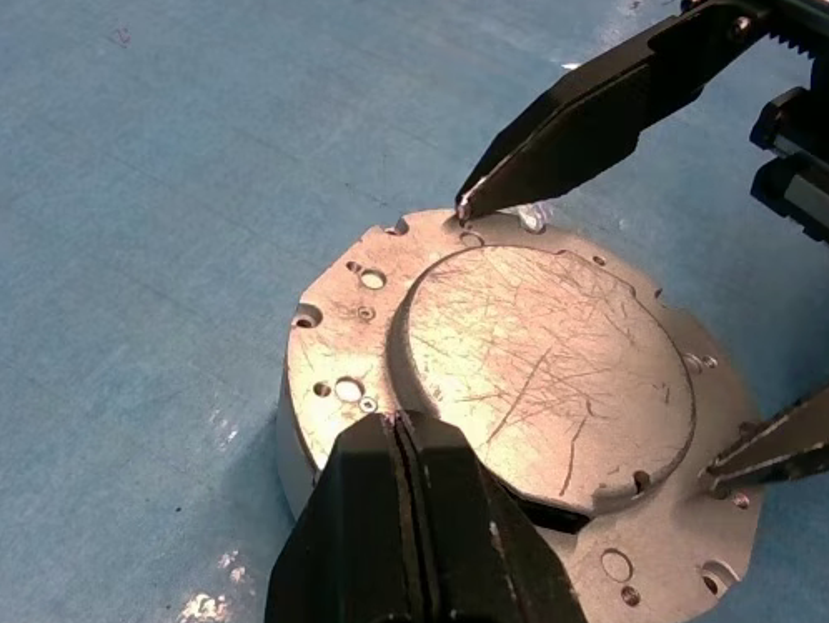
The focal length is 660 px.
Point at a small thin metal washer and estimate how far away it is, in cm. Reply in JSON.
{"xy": [521, 333], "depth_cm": 11.9}
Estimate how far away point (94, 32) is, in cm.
22.2
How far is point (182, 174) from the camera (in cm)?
19.5
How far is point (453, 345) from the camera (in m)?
0.117
